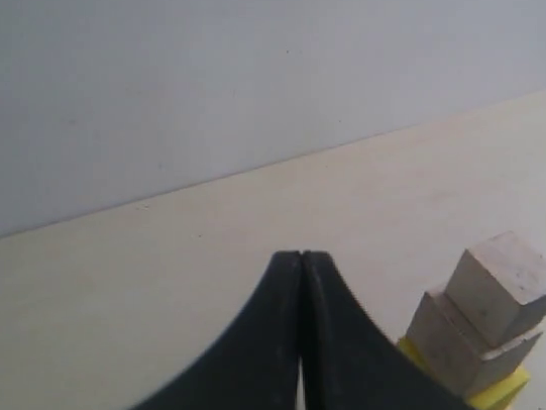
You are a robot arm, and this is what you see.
Does the small cube at (503, 285) stretch wider than 47 mm?
yes

distance from camera to the small cube at (503, 285) (mm)?
255

